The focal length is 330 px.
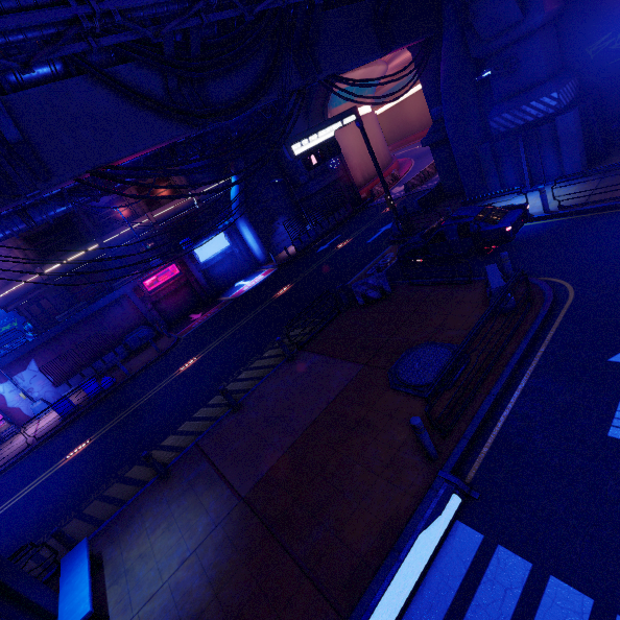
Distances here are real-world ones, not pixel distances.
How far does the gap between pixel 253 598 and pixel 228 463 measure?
386 cm

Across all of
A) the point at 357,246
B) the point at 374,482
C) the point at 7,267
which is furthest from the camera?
the point at 7,267

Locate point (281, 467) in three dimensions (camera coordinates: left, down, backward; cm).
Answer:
(72, 398, -846)

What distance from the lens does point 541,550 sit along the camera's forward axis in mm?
4810

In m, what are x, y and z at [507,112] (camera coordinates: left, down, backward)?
(-9.24, -9.21, -15.45)

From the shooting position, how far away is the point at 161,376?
63.6 feet

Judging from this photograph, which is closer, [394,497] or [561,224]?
[394,497]

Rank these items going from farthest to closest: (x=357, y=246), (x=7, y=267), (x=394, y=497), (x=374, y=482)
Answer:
(x=7, y=267) → (x=357, y=246) → (x=374, y=482) → (x=394, y=497)

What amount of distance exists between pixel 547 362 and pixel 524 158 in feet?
40.2

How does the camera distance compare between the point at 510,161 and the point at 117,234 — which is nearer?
the point at 510,161

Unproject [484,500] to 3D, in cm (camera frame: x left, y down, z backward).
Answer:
(-304, 331, -573)

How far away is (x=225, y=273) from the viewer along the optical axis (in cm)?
3243

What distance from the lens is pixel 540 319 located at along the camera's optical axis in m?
8.44

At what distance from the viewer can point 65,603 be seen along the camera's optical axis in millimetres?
7085

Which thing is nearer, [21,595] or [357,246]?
[21,595]

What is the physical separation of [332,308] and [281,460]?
8454mm

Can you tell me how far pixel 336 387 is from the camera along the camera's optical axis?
1014 centimetres

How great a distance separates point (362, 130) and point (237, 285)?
689 inches

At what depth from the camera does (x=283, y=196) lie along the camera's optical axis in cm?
3290

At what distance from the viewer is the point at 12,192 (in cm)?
785

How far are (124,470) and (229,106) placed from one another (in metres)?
13.0

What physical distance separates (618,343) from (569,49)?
15.9m

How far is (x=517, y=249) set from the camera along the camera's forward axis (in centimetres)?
1228
